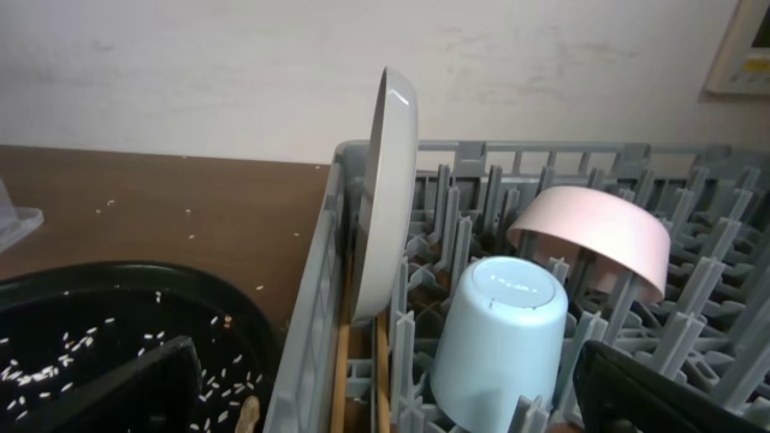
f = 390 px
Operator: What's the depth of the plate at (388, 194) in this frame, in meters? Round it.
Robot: Close to 0.18 m.
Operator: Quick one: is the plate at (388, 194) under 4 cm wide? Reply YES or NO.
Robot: YES
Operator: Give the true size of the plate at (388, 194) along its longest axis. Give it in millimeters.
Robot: Estimated 126 mm.
